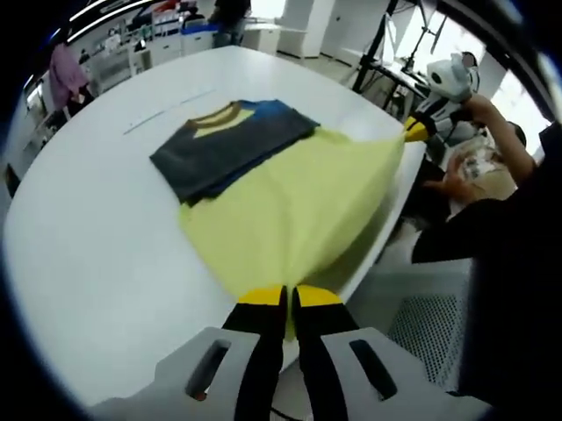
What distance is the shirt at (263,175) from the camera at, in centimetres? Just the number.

29.1

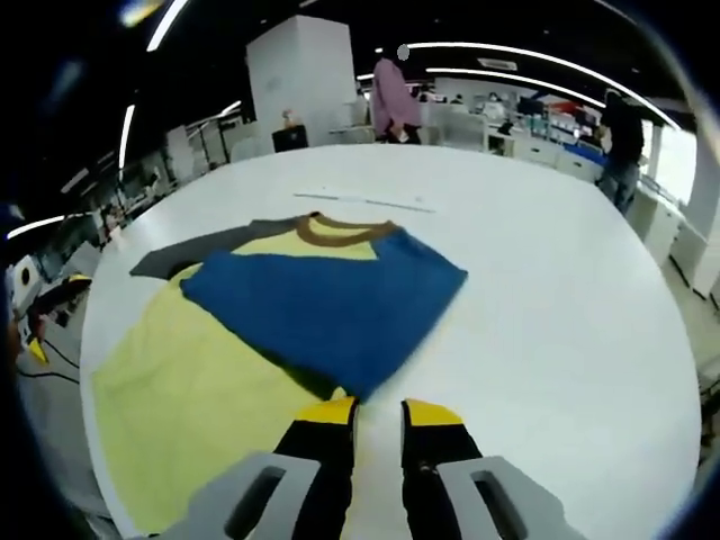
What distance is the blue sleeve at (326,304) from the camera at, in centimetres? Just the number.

19.6

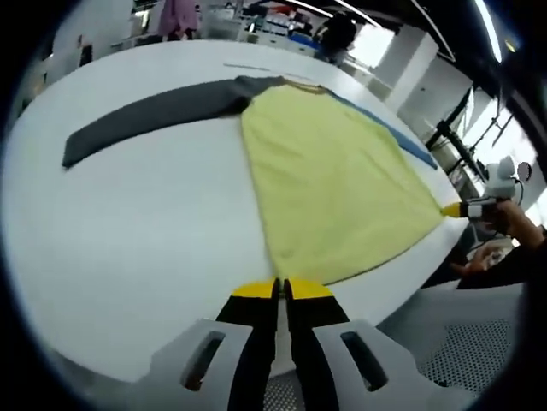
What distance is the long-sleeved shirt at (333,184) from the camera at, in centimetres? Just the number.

19.4

